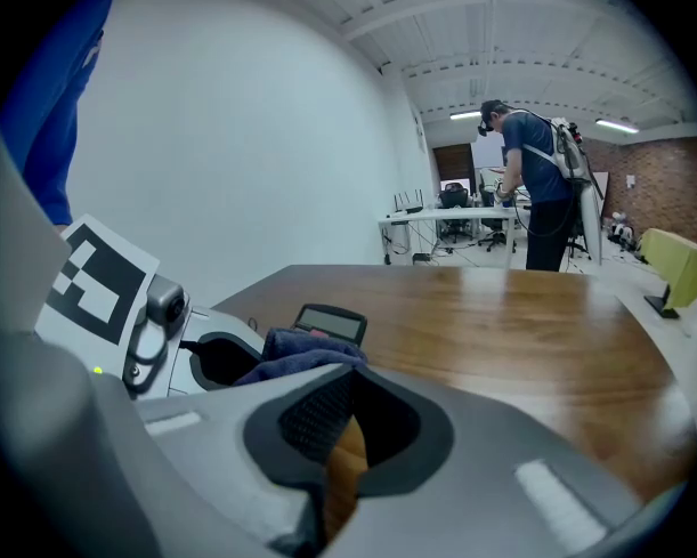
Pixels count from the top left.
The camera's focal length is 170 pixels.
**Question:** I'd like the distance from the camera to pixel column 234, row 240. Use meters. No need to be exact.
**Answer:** 0.54 meters

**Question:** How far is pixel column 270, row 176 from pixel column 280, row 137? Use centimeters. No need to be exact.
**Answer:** 21 centimeters

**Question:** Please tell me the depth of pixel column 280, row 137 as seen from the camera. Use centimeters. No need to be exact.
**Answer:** 62 centimeters

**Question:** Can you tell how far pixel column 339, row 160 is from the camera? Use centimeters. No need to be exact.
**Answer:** 93 centimeters

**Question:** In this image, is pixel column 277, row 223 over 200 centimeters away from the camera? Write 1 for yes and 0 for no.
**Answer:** 0

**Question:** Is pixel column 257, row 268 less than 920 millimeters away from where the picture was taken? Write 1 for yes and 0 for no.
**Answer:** 1

